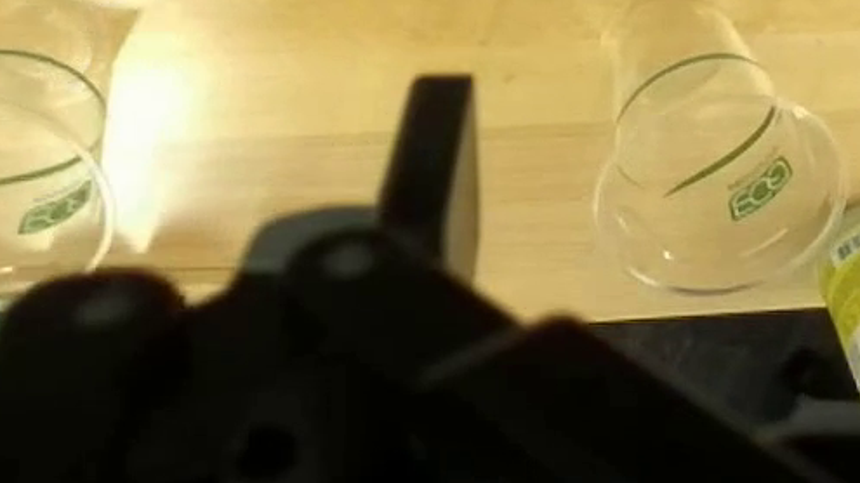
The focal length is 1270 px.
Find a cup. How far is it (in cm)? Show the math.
Location: (721, 191)
Opposite edges: (614, 138), (841, 160)
Apparent span = sqrt((841 - 614)^2 + (160 - 138)^2) = 228 px
Actual span: about 10.7 cm
Distance = focal length * actual span / apparent span = 1270 * 10.7 / 228 = 59.6 cm
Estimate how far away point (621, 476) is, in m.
0.08
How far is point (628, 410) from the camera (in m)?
0.09
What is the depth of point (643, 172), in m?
0.59
